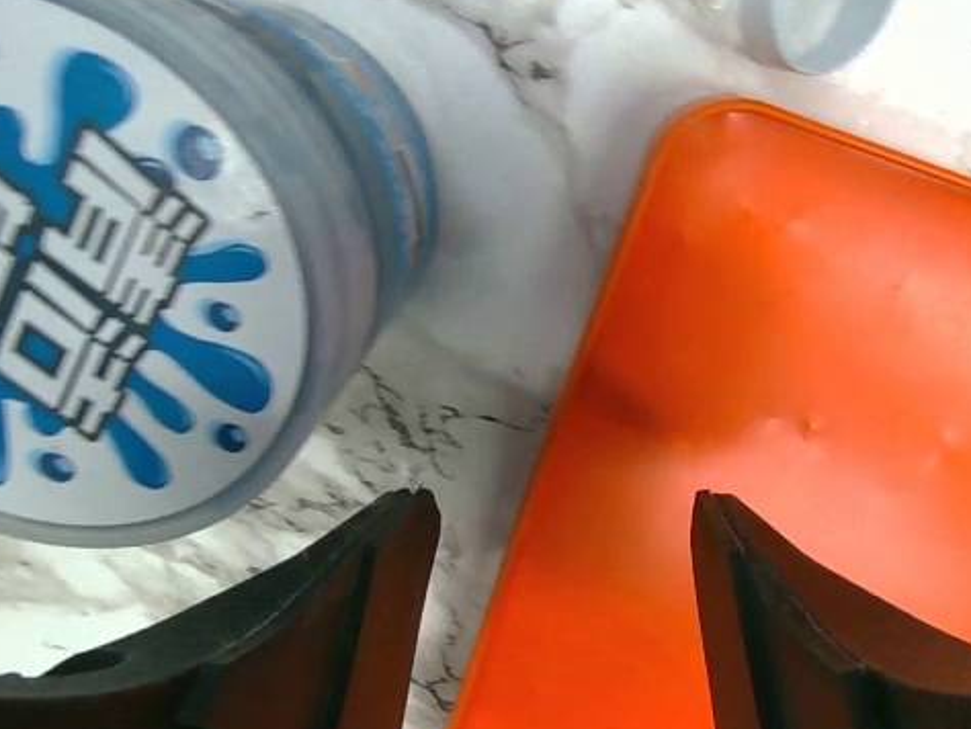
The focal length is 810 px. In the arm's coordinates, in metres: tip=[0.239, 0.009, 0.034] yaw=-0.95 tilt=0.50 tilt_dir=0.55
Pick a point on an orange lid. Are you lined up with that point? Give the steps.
Orange lid: pixel (969, 390)
Where the gripper would land: (560, 458)
Offset right in the image ≈ 0.085 m
Offset up in the image ≈ 0.016 m
Image right, in the arm's axes = (cos(yaw), sin(yaw)) = (cos(-0.95), sin(-0.95)) = (0.582, -0.813)
Image up, in the arm's axes = (-sin(yaw), cos(yaw)) = (0.813, 0.582)
Move = offset right × image right + offset up × image up = 0.085 × (0.582, -0.813) + 0.016 × (0.813, 0.582) = (0.062, -0.060) m
Target = tip + move = (0.239, 0.009) + (0.062, -0.060) = (0.301, -0.051) m
Length of the move = √(0.062² + (-0.060)²) = 0.086 m
Lined up (within 0.02 m)? 0.086 ≥ 0.02, so no
